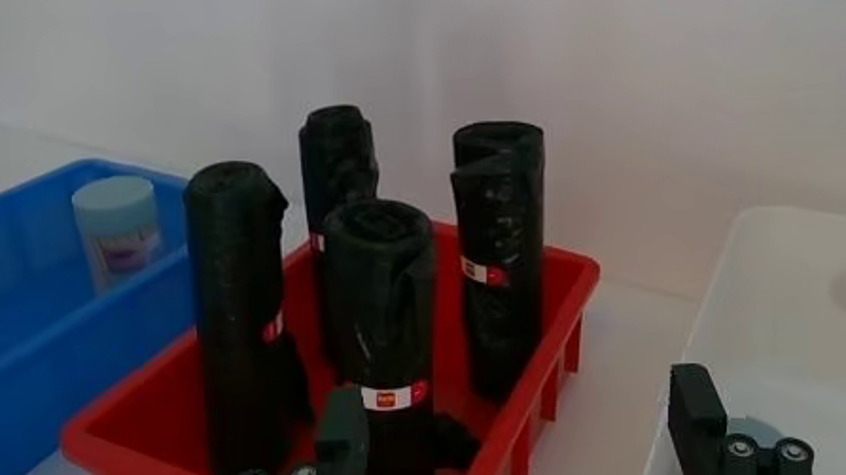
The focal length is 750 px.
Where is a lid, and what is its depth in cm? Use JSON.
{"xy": [114, 203], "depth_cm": 47.4}
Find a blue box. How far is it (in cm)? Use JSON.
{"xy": [31, 345], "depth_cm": 36.2}
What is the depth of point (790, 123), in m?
0.47
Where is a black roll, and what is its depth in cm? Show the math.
Location: (496, 154)
Edges: (465, 261), (541, 262)
Apparent size = √((541 - 465)² + (262 - 261)²) = 76 px
Actual size ≈ 4.1 cm
Distance = focal length × actual size / apparent size = 750 × 4.1 / 76 = 40.5 cm
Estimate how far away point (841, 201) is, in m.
0.47
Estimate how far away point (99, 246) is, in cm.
47.7
